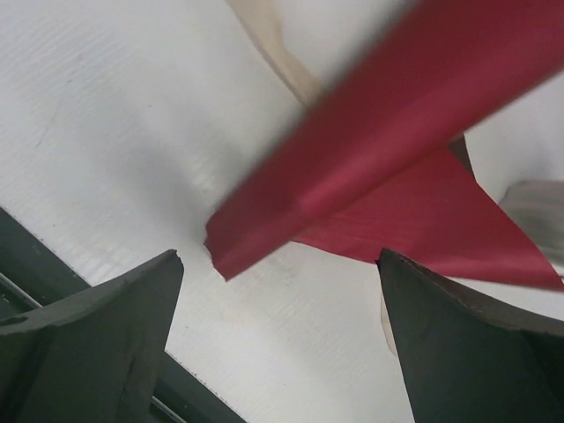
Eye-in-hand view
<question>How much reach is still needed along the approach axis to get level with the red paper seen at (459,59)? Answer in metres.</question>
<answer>Roughly 0.109m ahead of the tips.</answer>
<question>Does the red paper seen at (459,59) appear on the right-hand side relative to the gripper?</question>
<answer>Yes.</answer>
